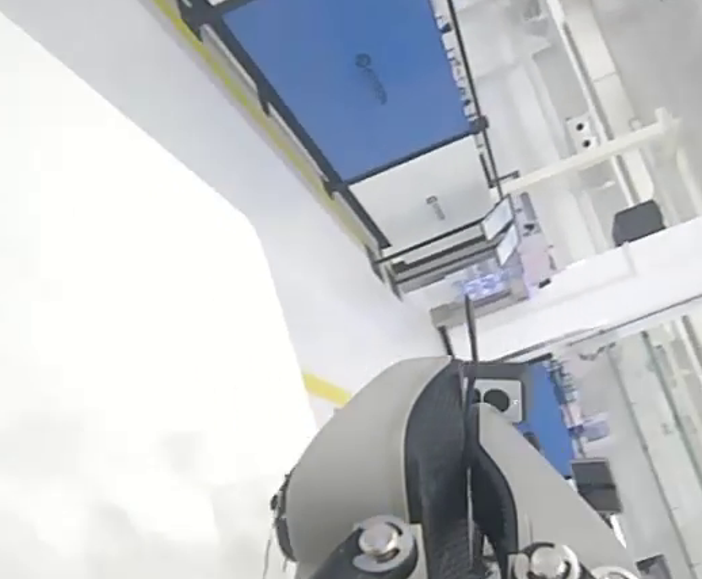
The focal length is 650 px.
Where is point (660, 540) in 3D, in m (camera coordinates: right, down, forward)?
(2.749, 2.213, 4.800)

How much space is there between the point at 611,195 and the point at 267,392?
520.4 centimetres

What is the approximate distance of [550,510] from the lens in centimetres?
9.3

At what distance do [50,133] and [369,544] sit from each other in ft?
1.71

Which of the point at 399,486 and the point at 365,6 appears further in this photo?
the point at 365,6

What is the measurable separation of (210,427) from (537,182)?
4.73 m

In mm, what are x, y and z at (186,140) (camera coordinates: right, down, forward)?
(-502, -451, 2191)

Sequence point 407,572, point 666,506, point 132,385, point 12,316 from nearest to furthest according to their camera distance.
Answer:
point 407,572 < point 12,316 < point 132,385 < point 666,506

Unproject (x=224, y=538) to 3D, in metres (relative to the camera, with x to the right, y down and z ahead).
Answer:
(-0.104, 0.204, 0.495)

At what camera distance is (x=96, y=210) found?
0.55m

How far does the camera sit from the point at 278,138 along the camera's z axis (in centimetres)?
304.4

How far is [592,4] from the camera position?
552.2 cm

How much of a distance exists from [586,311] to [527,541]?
421.0cm

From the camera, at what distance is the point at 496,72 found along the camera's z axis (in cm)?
538.1

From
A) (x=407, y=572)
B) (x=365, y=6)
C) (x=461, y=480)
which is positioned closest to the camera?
(x=407, y=572)

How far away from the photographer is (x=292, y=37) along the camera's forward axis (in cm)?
271.5

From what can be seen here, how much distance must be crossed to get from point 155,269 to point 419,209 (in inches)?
132.94

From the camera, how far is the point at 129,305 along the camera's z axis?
1.730ft

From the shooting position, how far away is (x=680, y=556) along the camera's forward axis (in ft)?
15.47

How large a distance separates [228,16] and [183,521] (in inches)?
96.44

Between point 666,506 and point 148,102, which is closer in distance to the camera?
point 148,102

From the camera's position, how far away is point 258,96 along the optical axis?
2.95 metres
